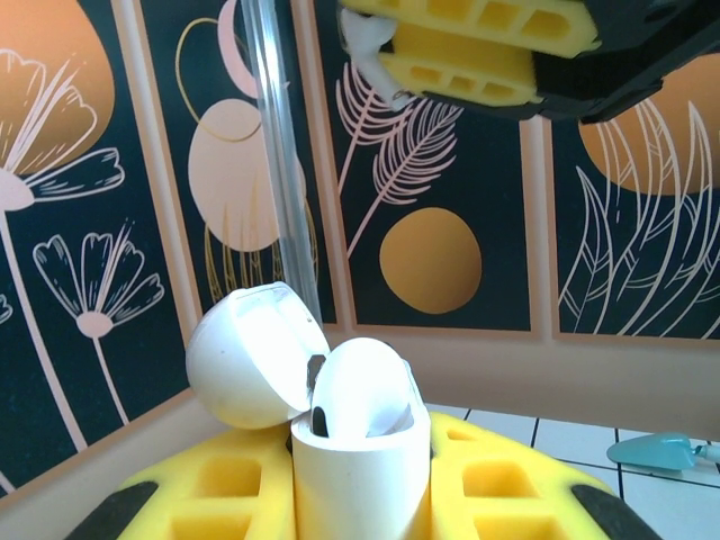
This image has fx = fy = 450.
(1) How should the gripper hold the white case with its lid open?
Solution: Hold it gently but steadily, without pressing on the open lid or its hinge.
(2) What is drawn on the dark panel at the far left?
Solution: Pale line-art flowers
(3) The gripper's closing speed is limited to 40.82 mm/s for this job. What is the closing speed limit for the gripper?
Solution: 40.82 mm/s
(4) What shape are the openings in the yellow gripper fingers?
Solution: Roughly rectangular, with rounded corners
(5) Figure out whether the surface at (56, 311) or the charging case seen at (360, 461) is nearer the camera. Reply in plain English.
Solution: Comparing the charging case seen at (360, 461) with the surface at (56, 311), the nearer to the camera is the charging case seen at (360, 461).
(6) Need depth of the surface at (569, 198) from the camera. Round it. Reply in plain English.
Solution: The surface at (569, 198) appears at a camera distance of 62 centimeters.
